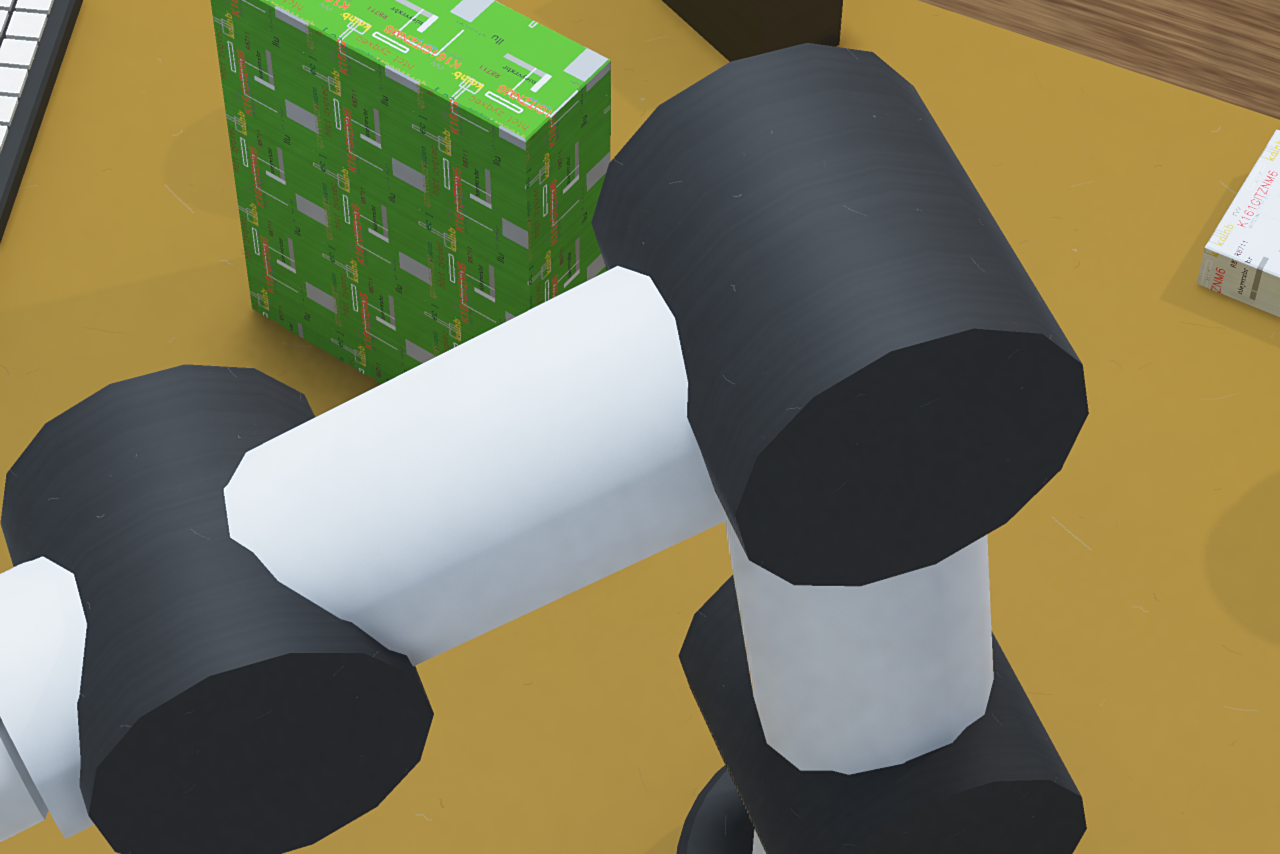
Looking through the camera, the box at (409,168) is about 120.3 cm away.
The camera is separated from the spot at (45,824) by 118.7 cm.
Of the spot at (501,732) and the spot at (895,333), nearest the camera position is the spot at (895,333).
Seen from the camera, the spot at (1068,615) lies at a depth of 125.6 cm.
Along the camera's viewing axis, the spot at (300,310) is 133.1 cm out.
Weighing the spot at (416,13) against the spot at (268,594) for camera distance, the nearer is the spot at (268,594).
